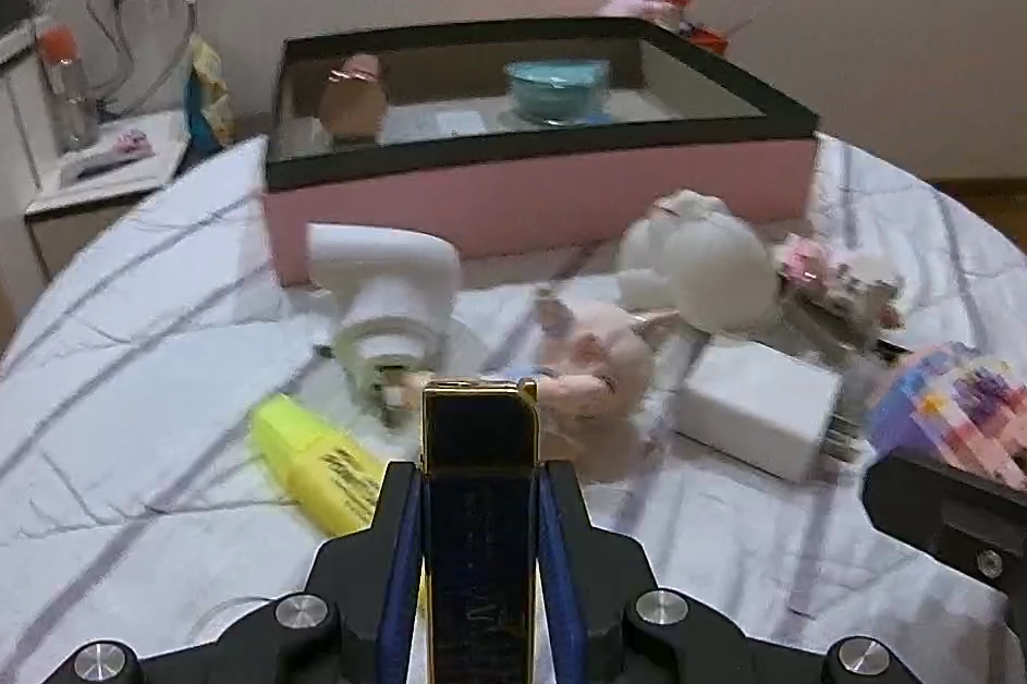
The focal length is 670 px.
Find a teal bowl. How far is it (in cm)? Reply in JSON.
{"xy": [557, 90], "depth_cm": 41.4}
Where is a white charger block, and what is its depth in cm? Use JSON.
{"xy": [760, 408], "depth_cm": 19.9}
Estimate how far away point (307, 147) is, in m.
0.408
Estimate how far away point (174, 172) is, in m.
1.096
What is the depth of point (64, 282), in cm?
30.3
